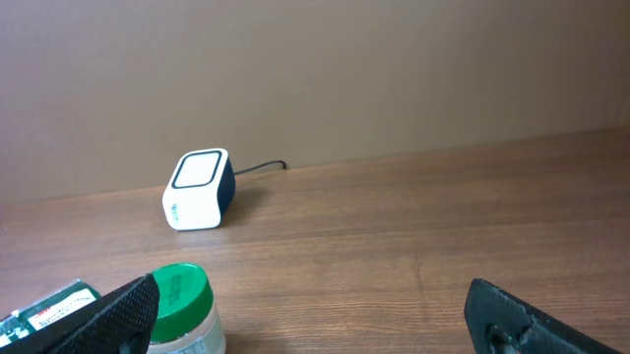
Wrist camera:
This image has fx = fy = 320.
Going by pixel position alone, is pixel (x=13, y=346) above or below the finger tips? below
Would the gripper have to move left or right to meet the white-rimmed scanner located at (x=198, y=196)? left
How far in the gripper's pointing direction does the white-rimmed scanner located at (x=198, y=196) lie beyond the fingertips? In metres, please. around 0.345 metres
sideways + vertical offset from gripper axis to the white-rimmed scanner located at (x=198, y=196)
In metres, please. left: 0.171 metres and down: 0.153 metres
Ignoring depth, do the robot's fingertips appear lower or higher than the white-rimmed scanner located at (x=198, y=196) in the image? lower
